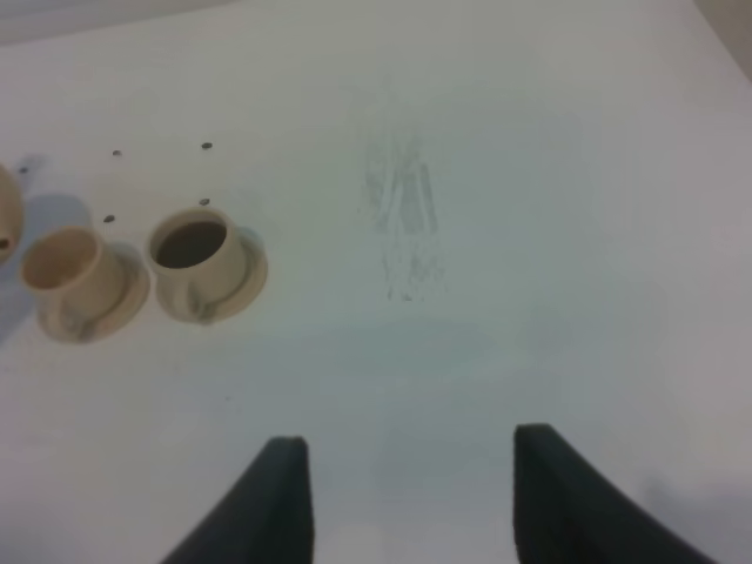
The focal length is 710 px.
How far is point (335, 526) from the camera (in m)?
0.361
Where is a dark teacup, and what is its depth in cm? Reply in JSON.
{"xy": [194, 249], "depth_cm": 46.7}
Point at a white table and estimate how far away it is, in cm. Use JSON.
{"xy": [505, 270], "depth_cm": 45.2}
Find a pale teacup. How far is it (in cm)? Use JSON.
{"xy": [65, 264], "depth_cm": 47.2}
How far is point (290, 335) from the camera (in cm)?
44.2
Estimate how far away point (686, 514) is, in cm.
34.4
